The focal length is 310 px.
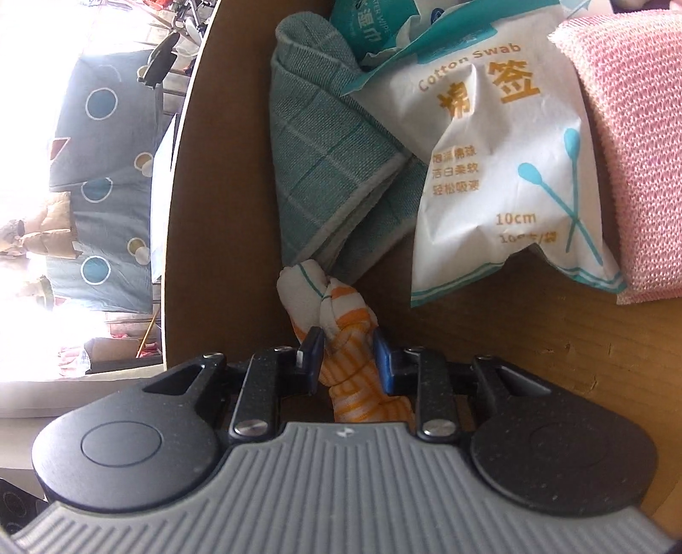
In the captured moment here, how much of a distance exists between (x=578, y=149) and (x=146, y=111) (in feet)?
7.26

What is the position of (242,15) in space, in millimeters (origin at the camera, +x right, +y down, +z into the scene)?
(-70, -163, 160)

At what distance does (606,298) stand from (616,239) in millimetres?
24

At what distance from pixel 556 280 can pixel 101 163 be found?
2.20 metres

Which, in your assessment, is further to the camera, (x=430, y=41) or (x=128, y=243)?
(x=128, y=243)

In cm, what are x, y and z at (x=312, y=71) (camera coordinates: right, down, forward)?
(-2.0, -11.3, 16.9)

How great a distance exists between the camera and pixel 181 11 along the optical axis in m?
1.14

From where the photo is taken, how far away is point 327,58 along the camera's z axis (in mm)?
164

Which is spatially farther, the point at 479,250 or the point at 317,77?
the point at 317,77

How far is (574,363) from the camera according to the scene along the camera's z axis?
0.11m

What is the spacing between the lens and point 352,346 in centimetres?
13.0

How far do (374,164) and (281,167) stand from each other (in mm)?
63

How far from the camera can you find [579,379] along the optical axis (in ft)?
0.34

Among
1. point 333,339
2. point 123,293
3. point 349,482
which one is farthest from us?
point 123,293

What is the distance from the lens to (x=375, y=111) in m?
0.16

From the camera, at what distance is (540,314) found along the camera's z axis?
0.400 feet

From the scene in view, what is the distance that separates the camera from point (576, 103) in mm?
86

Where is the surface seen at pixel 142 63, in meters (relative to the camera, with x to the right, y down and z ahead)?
(-1.293, -1.244, 1.434)

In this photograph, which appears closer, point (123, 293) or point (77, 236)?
point (77, 236)

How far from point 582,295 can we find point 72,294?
2.44 m

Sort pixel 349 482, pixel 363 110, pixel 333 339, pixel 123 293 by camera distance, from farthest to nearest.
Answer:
pixel 123 293 → pixel 363 110 → pixel 333 339 → pixel 349 482

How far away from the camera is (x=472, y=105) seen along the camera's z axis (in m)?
0.11

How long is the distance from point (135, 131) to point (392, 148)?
6.884 ft
